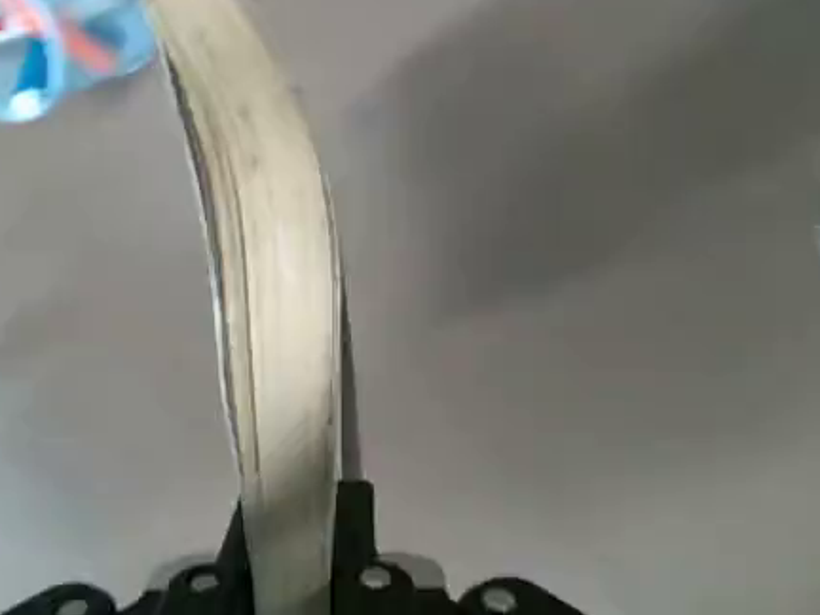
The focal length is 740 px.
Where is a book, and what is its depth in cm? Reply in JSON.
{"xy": [257, 308], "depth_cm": 12.1}
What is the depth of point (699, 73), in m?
0.368
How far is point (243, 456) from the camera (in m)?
0.126
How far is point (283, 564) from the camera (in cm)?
12.3
